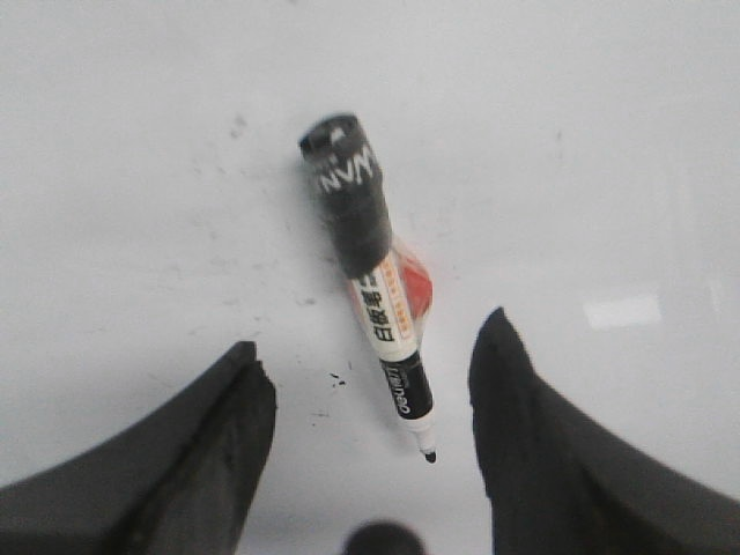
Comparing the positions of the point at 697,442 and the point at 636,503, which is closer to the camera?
the point at 636,503

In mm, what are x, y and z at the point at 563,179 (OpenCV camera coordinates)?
(65, -24, 191)

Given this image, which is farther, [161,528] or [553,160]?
[553,160]

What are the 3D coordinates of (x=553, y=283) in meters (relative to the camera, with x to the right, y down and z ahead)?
(0.068, 0.012, 0.212)

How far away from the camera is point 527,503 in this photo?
3.52 inches

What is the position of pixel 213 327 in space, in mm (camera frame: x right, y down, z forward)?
(-62, 30, 224)

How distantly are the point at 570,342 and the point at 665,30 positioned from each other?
0.382ft

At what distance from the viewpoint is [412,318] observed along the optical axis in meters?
0.196

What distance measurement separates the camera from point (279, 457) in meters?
0.259

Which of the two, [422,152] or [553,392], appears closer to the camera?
[553,392]

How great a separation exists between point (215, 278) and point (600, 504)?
6.68 inches

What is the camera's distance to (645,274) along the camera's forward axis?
20.9 cm

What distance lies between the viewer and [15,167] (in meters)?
0.191

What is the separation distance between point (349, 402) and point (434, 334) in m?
0.050

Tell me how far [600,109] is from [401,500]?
0.647 feet

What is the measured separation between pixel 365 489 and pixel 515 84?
195 millimetres

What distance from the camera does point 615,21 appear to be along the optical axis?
0.540 ft

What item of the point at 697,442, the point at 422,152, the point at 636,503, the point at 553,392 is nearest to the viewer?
the point at 636,503

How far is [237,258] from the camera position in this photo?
20.8 cm

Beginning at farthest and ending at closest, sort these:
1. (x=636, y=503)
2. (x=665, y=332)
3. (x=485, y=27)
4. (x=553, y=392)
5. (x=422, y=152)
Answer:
(x=665, y=332)
(x=422, y=152)
(x=485, y=27)
(x=553, y=392)
(x=636, y=503)

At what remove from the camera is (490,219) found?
19.9cm

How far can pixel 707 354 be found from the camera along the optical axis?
226mm

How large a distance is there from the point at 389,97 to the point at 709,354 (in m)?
0.163
